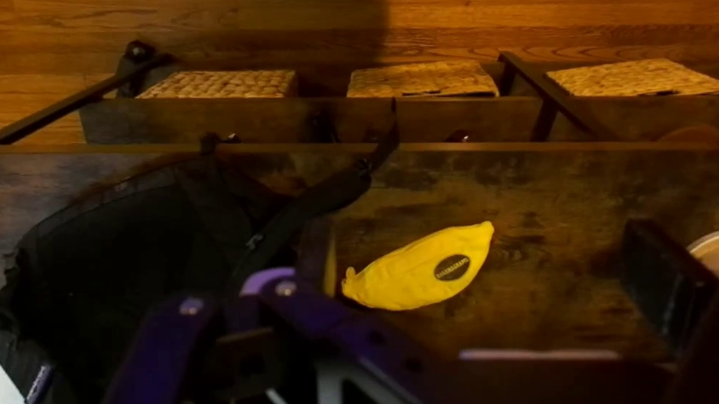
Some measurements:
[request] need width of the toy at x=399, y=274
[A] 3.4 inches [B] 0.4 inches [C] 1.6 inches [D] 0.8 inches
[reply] [A]
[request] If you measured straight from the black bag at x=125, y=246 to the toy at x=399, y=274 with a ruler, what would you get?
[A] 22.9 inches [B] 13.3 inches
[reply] [B]
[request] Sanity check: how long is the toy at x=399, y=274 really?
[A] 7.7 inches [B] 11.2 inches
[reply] [A]
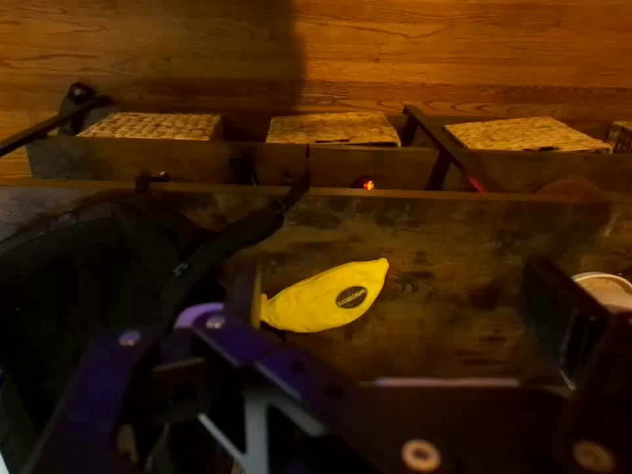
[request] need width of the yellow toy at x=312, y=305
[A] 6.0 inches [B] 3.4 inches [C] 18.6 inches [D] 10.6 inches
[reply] [B]
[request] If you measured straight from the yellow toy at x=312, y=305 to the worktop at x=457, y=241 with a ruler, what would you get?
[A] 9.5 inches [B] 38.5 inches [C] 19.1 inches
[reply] [A]
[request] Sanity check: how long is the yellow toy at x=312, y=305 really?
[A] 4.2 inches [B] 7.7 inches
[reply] [B]
